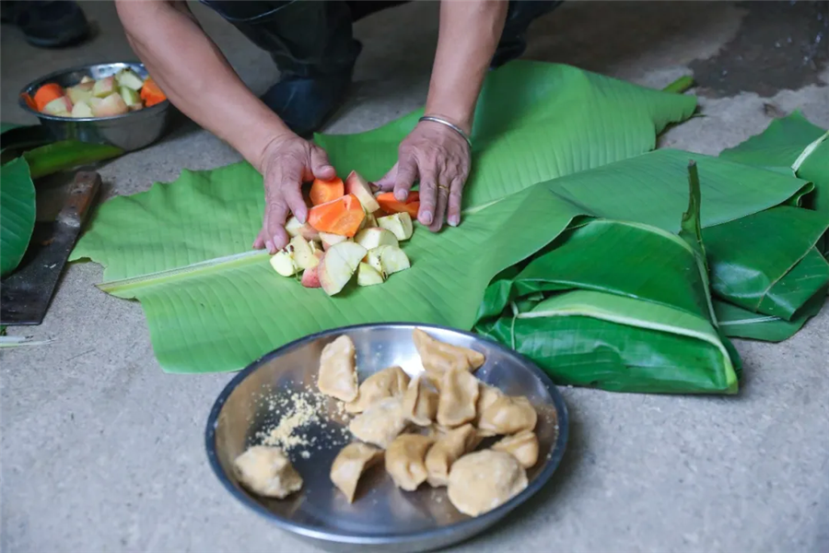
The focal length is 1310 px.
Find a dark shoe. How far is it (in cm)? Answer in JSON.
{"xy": [308, 100], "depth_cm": 173.7}
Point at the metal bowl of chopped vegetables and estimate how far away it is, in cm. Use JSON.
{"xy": [100, 126], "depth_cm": 162.5}
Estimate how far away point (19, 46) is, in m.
2.18
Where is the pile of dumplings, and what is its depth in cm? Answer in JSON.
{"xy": [432, 425], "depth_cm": 113.9}
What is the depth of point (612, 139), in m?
1.55
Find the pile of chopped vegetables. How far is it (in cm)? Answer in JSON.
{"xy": [97, 97], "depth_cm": 168.9}
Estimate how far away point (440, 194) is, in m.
1.40
